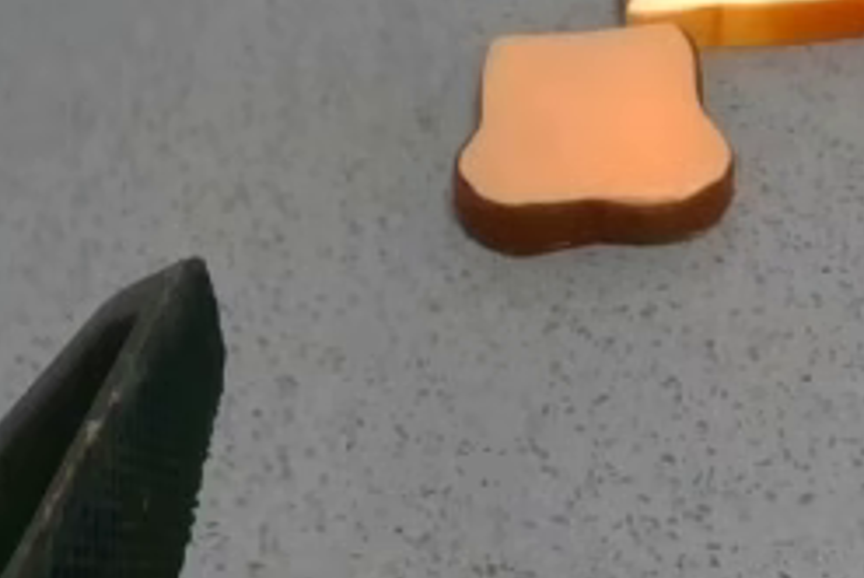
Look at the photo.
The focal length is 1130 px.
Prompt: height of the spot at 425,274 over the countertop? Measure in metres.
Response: 0.000 m

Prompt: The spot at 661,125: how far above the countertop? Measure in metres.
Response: 0.021 m

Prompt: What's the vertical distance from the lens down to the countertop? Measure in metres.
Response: 0.259 m

